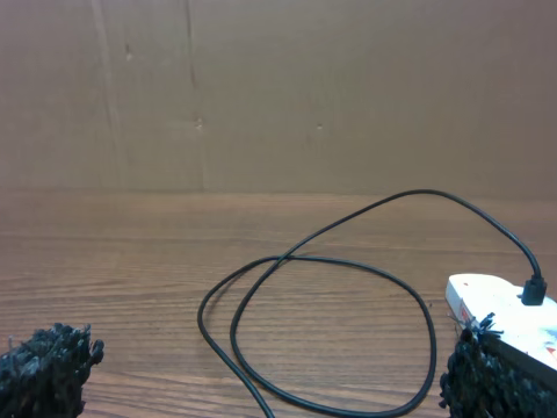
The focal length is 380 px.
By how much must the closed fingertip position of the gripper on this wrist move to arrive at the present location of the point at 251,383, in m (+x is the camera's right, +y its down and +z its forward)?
(-0.020, 0.101, 0.197)

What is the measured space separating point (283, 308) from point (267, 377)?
3.35 inches

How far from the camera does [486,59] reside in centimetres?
52.9

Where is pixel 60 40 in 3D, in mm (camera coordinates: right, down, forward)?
(-331, -257, 563)

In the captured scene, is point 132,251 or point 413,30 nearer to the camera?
point 132,251

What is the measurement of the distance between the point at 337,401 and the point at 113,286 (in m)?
0.27

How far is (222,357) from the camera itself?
316 millimetres

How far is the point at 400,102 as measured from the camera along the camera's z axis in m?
0.56

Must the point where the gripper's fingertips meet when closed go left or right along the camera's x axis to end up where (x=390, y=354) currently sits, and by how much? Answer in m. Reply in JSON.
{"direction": "right", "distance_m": 0.098}

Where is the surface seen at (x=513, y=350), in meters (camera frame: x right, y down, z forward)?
(0.050, 0.030, 0.080)

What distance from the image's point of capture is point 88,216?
0.57 meters

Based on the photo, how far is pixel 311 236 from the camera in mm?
498

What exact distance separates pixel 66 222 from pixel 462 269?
1.775 ft

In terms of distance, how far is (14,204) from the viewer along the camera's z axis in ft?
2.00

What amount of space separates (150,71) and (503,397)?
1.986 feet

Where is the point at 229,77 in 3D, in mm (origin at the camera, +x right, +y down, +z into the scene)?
(-75, -200, 569)

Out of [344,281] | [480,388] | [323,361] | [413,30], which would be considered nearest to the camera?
[480,388]

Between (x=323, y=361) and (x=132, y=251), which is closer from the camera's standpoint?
(x=323, y=361)

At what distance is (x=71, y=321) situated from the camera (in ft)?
1.20

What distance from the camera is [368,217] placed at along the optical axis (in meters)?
0.56

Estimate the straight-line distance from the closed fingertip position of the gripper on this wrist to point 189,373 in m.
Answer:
0.25

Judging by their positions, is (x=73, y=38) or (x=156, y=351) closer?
(x=156, y=351)

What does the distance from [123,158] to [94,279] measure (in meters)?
0.27

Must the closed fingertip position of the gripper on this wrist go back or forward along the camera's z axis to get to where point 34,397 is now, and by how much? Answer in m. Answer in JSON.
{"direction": "back", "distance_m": 0.022}

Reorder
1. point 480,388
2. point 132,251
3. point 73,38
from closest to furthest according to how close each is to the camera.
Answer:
point 480,388
point 132,251
point 73,38

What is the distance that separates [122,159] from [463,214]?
55.2 cm

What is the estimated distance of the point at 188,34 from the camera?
54.8 centimetres
